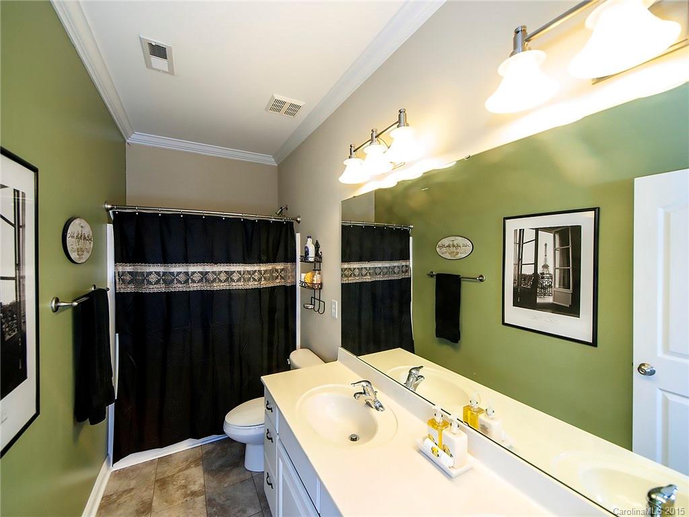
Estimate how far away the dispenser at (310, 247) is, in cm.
230.7
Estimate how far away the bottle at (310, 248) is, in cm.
230.7
